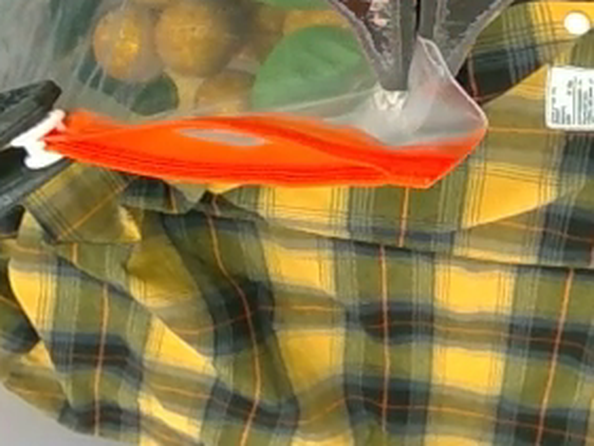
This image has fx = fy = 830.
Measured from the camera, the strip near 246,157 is 182 mm away.
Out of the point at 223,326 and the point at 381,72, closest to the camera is the point at 381,72.
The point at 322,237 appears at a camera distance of 594 mm.
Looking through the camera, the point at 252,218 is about 597 mm away.
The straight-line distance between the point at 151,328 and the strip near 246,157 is 474 mm.
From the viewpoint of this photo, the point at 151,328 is 637 mm away.
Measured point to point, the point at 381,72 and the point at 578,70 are 340 mm apart.
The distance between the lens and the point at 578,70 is 437 mm.
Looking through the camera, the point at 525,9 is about 413 mm away.
